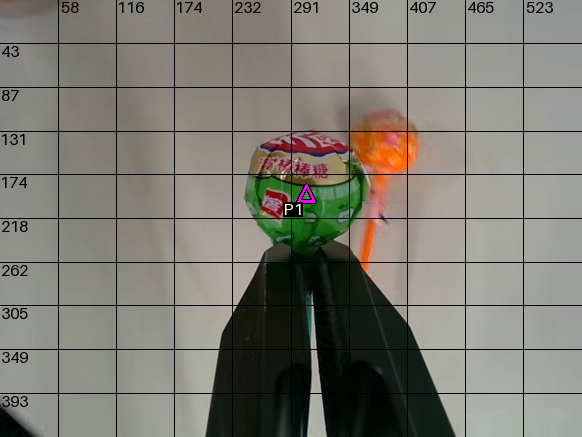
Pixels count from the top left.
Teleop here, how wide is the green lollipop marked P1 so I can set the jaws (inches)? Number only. 1.1
